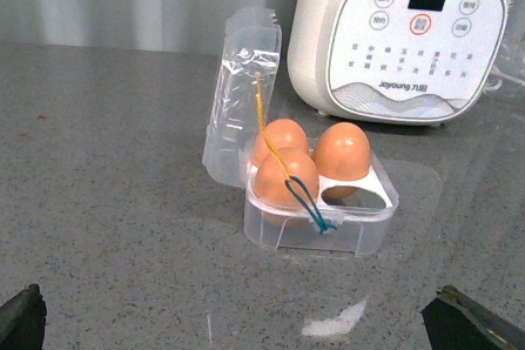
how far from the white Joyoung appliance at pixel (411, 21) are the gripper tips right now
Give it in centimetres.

41.7 cm

